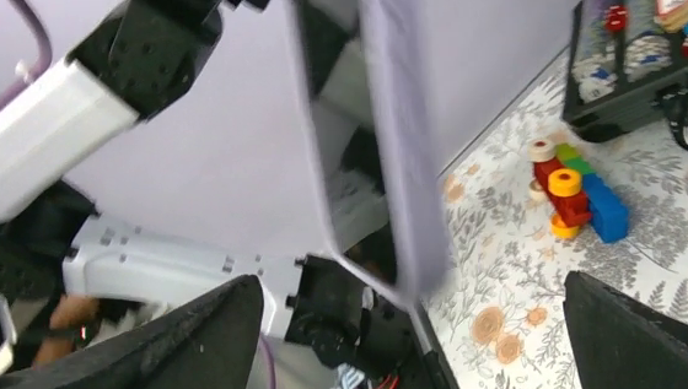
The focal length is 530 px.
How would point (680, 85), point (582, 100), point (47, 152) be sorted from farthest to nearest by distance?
point (582, 100) > point (680, 85) > point (47, 152)

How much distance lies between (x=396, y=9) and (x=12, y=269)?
0.451 metres

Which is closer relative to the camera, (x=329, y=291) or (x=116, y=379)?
(x=116, y=379)

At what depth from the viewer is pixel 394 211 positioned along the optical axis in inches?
4.70

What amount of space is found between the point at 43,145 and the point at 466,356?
1.270 ft

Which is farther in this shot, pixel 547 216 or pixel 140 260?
pixel 547 216

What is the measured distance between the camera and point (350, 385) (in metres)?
0.612

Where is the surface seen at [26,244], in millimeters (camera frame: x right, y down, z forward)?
(-253, 42, 460)

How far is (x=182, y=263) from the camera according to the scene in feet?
1.596

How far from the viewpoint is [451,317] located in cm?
54.7

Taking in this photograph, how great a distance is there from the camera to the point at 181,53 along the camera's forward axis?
1.046 feet

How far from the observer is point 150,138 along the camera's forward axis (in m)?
0.756

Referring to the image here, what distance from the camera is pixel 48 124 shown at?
376 millimetres

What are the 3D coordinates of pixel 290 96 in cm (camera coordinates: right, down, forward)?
(-7.0, -13.4, 75.4)

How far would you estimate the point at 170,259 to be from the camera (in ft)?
1.594

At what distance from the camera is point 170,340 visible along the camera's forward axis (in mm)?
100

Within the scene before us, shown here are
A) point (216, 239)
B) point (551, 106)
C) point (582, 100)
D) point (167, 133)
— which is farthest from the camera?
point (216, 239)

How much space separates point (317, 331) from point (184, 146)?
0.388 meters

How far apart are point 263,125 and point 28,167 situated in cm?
38.7

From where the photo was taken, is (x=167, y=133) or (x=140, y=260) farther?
(x=167, y=133)

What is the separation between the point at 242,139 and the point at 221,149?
32 mm

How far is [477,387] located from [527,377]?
5.4 cm

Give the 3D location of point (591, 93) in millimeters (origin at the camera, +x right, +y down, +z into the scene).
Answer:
(243, -99, 498)
